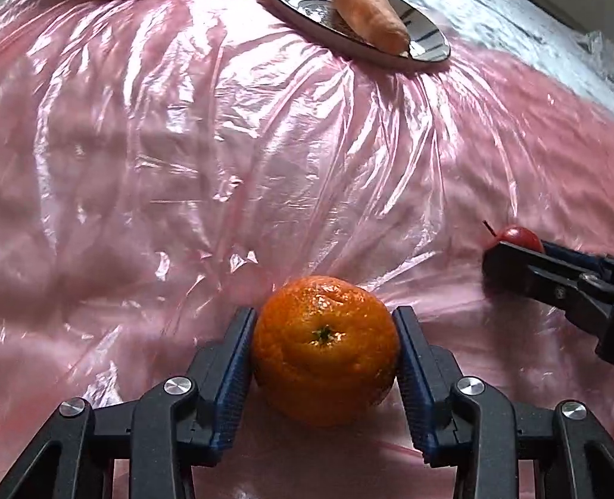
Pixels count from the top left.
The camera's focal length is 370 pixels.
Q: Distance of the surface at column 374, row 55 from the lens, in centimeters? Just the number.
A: 23.6
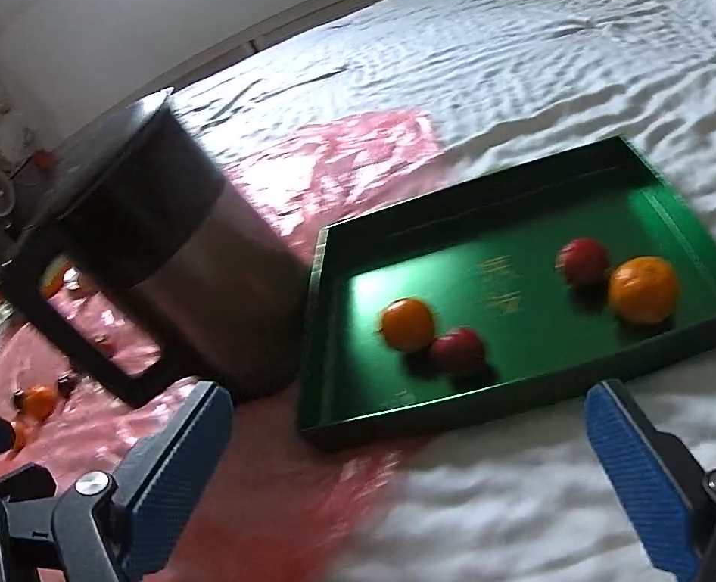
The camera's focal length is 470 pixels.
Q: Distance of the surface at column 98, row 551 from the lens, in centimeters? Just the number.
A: 5.8
